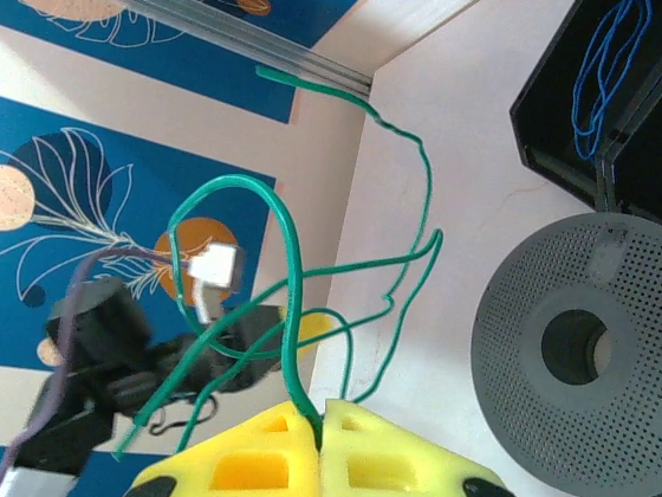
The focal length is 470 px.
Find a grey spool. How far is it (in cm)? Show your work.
Pixel: (601, 433)
Edge pixels: (582, 215), (582, 496)
Size in pixels = 496 − 215 = 281 px
Real size ≈ 19.6 cm
Distance from the camera = focal length × real size / size in pixels = 470 × 19.6 / 281 = 32.8 cm
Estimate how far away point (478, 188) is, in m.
0.562
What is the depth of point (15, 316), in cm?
73.5
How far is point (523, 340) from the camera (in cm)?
37.7
